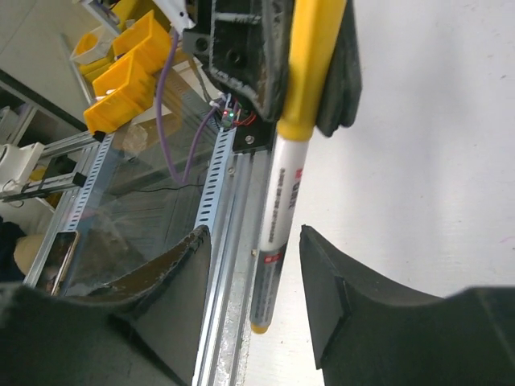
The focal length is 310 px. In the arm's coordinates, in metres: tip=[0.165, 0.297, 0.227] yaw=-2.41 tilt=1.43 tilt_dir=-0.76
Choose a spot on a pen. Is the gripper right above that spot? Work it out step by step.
Pen: pixel (317, 18)
Spot straight below the gripper: (362, 307)
Gap right in the image: about 0.061 m (as if seen from straight overhead; perspective puts the point's pixel left of the landing spot)
Gap up in the image: about 0.011 m
Image right, in the arm's axes = (cos(yaw), sin(yaw)) = (cos(-2.41), sin(-2.41)) = (-0.744, -0.668)
Image up, in the arm's axes = (-sin(yaw), cos(yaw)) = (0.668, -0.744)
Move = gap right * image right + gap up * image up = 0.061 * (-0.744, -0.668) + 0.011 * (0.668, -0.744) = (-0.038, -0.049) m
Goal = tip + move = (0.165, 0.297) + (-0.038, -0.049) = (0.127, 0.248) m
Length of the move = sqrt((-0.038)^2 + (-0.049)^2) = 0.062 m
Lined up (within 0.02 m)? 0.062 >= 0.02, so no
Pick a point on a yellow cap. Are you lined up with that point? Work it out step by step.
Yellow cap: pixel (260, 330)
Spot straight below the gripper: (362, 307)
Gap right in the image: about -0.004 m
Gap up in the image: about -0.042 m
Image right, in the arm's axes = (cos(yaw), sin(yaw)) = (cos(-2.41), sin(-2.41)) = (-0.744, -0.668)
Image up, in the arm's axes = (-sin(yaw), cos(yaw)) = (0.668, -0.744)
Move = gap right * image right + gap up * image up = -0.004 * (-0.744, -0.668) + (-0.042) * (0.668, -0.744) = (-0.025, 0.034) m
Goal = tip + move = (0.165, 0.297) + (-0.025, 0.034) = (0.140, 0.331) m
Length of the move = sqrt((-0.025)^2 + 0.034^2) = 0.042 m
Lined up (within 0.02 m)? 0.042 >= 0.02, so no
